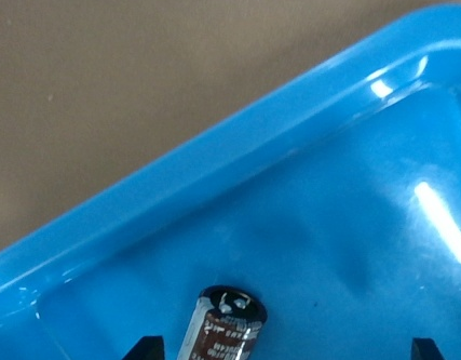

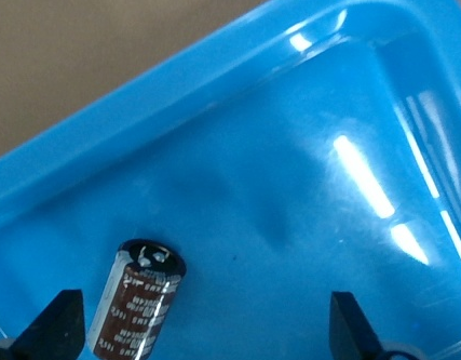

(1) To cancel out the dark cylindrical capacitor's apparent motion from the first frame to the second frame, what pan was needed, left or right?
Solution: left
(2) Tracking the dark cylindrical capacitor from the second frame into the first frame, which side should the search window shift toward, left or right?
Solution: right
